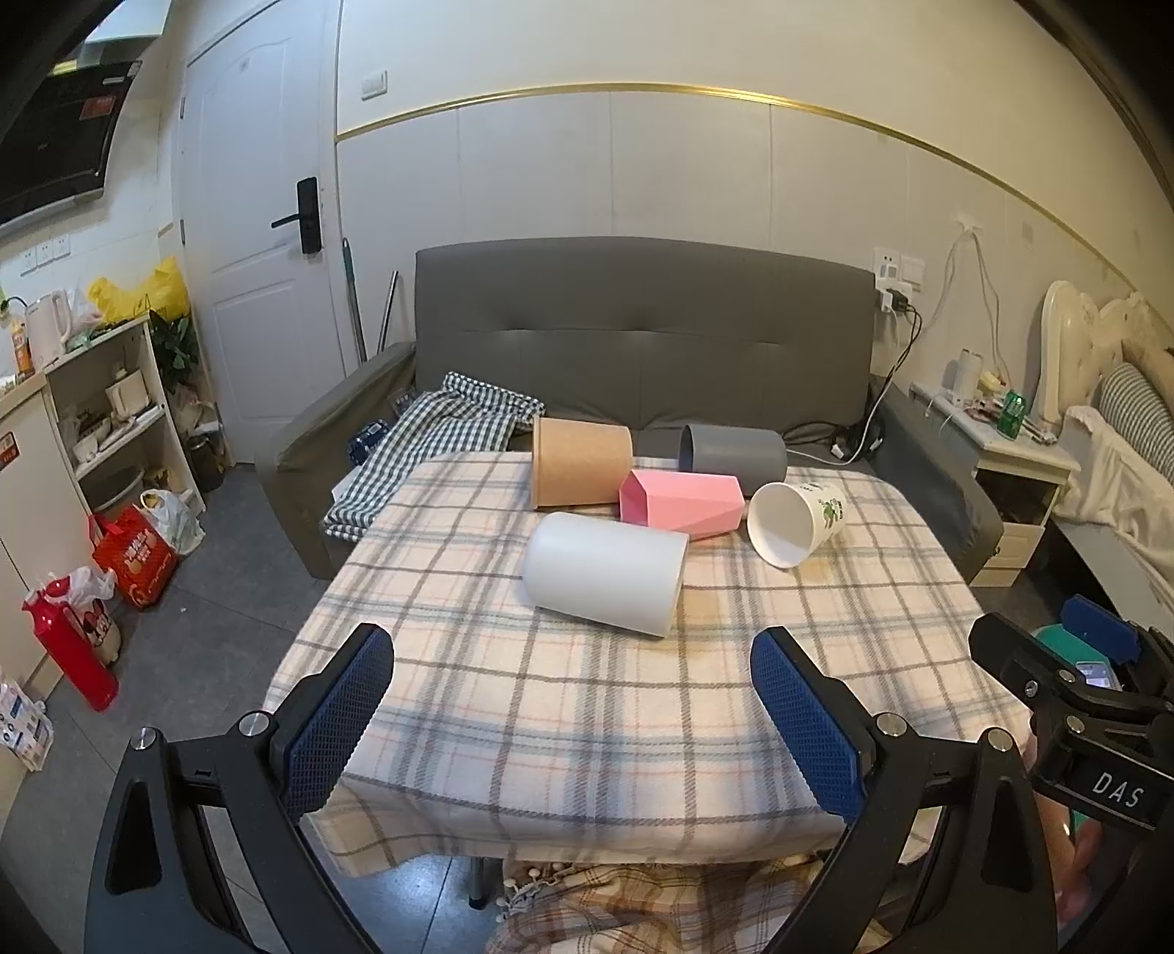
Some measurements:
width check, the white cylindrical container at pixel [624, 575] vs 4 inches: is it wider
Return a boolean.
false
